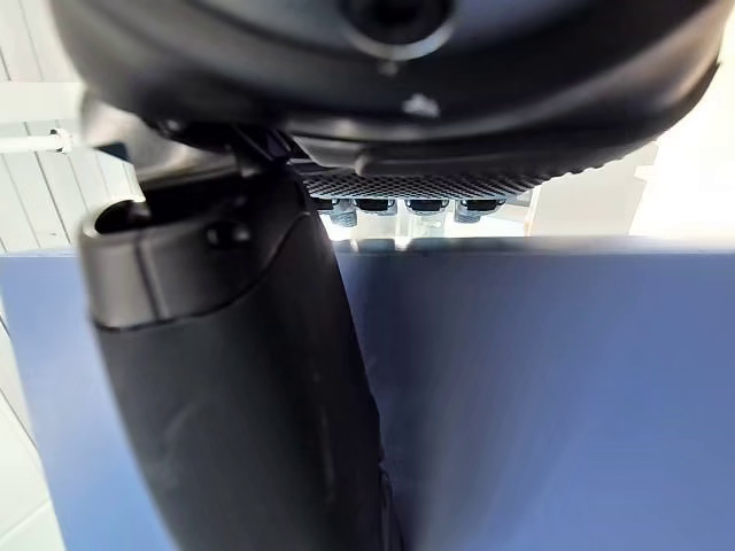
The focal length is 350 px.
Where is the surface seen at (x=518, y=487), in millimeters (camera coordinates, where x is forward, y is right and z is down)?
(106, 44, 63)

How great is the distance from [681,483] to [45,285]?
0.21 metres

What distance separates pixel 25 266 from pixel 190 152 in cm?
11.0

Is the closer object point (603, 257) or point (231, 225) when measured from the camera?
point (231, 225)

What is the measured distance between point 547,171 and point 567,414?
0.231 feet

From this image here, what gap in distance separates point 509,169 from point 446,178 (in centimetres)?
1.2

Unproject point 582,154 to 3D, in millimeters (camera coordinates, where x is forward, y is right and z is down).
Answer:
(63, 38, -23)

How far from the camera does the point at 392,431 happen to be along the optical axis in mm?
104

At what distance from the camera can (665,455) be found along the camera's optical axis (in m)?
0.10

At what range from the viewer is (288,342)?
55 mm

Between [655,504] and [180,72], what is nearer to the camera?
[180,72]

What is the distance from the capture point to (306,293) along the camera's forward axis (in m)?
0.06

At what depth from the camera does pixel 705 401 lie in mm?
94

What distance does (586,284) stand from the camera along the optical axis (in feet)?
0.30

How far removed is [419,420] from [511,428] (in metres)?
0.03

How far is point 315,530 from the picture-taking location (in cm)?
6.0

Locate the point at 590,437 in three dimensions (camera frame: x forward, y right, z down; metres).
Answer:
(0.099, 0.062, 0.045)

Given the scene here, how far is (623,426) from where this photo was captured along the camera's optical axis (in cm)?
9.8

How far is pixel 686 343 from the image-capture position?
91mm
